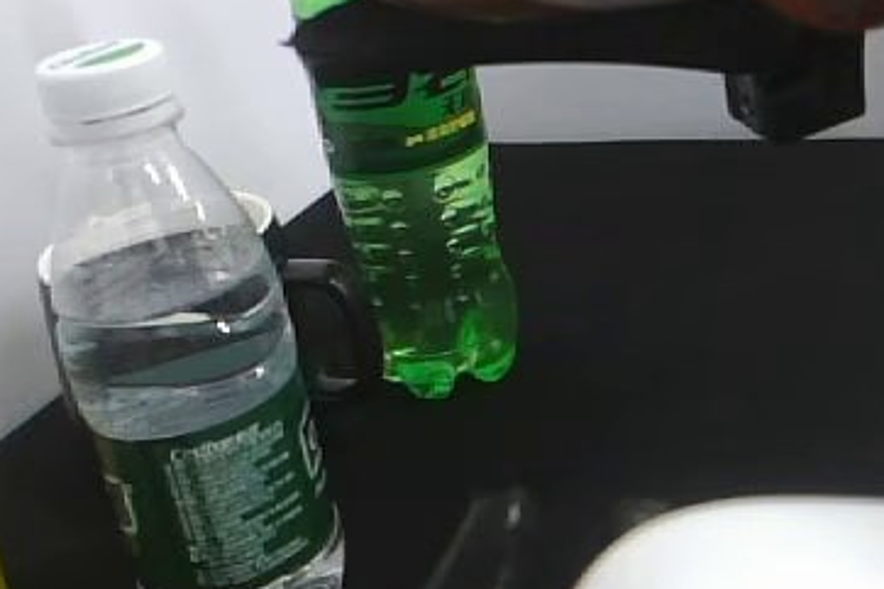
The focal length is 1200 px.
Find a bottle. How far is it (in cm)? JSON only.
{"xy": [177, 328], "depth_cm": 31.2}
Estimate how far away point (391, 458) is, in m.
0.436
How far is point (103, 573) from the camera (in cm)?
39.6
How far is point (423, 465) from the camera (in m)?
0.430
